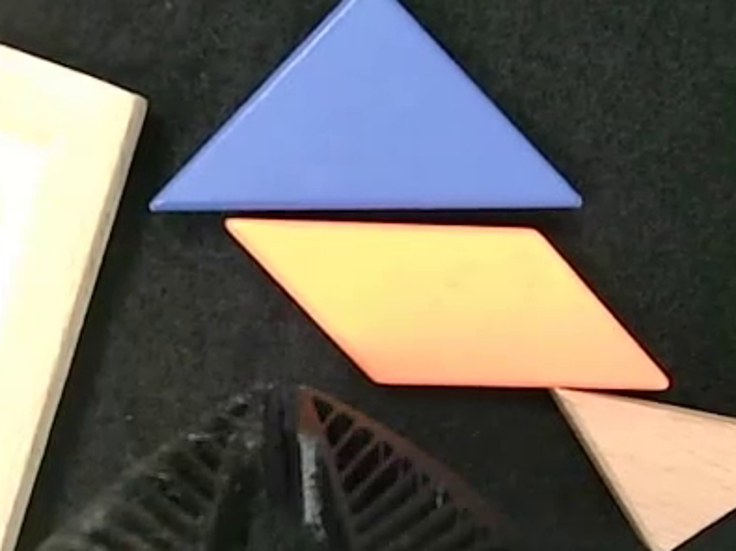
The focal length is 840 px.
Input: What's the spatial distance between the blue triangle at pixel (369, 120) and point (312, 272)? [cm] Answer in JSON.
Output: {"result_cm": 2.5}
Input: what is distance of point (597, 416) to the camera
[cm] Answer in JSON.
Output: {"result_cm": 14.0}
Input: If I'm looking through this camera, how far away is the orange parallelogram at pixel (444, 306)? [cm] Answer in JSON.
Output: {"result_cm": 13.5}
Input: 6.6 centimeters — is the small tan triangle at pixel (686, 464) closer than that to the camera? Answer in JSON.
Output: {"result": false}
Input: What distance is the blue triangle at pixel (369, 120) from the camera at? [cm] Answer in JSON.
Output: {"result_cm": 13.1}
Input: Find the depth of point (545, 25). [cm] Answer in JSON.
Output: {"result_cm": 13.9}
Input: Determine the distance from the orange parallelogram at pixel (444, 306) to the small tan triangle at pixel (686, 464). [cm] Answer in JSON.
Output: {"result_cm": 5.0}
